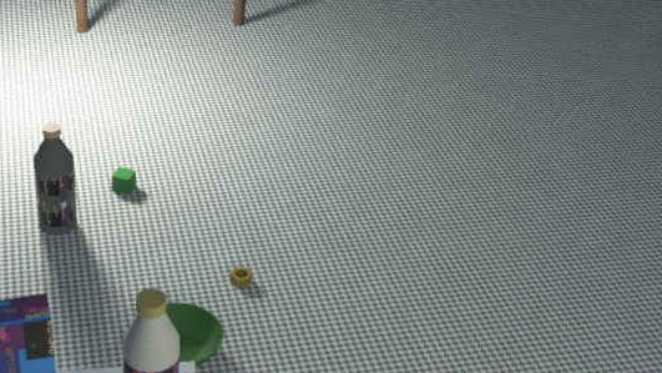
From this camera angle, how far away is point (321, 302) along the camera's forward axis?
163.1cm

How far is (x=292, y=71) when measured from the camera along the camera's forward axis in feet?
7.526

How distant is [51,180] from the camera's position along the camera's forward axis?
164.5cm

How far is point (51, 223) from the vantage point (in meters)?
1.694

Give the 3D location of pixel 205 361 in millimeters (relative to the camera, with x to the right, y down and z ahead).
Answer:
(-182, 252, 1447)

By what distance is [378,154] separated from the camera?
203.1 centimetres

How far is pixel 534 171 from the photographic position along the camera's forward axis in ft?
6.664

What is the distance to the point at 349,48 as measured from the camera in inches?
95.36

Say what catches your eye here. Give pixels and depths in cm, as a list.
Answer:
- bottle [55,184]: 165.0 cm
- nut [241,277]: 163.6 cm
- block [124,180]: 181.2 cm

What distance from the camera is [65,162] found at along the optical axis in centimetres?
164.3

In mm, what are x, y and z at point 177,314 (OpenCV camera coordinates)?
(-235, 198, 1538)
